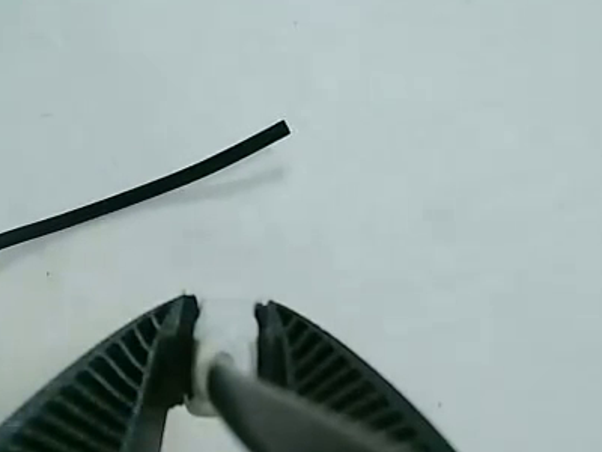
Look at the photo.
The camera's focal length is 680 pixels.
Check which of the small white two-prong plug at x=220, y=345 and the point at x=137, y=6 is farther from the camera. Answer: the point at x=137, y=6
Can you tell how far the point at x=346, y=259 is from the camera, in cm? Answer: 21.8 centimetres
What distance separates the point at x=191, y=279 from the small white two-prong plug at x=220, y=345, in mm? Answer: 103 millimetres
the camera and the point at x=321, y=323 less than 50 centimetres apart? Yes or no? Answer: yes
